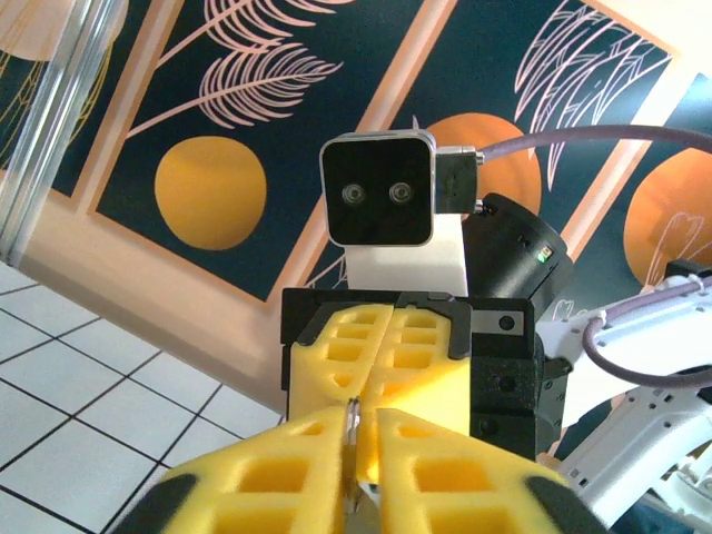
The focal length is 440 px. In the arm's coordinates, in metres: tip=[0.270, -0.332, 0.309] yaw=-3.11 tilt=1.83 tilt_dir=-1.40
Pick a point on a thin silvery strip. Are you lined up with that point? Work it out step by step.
Thin silvery strip: at (353, 427)
Where the gripper would land if lowered vertically: below the picture
Gap right in the picture ≈ -0.003 m
Gap up in the picture ≈ -0.007 m (measured parallel to the ground, though from here the point appears above the landing spot)
Picture right, in the arm's axes = (cos(yaw), sin(yaw)) = (cos(-3.11), sin(-3.11)) = (-1.000, -0.032)
Picture up, in the arm's axes = (-sin(yaw), cos(yaw)) = (0.032, -1.000)
Move = gap right × picture right + gap up × picture up = -0.003 × (-1.000, -0.032) + (-0.007) × (0.032, -1.000) = (0.003, 0.007) m
Goal = tip + move = (0.270, -0.332) + (0.003, 0.007) = (0.273, -0.325) m
Length of the move = √(0.003² + 0.007²) = 0.008 m
Lined up (within 0.02 m)? 0.008 < 0.02, so yes
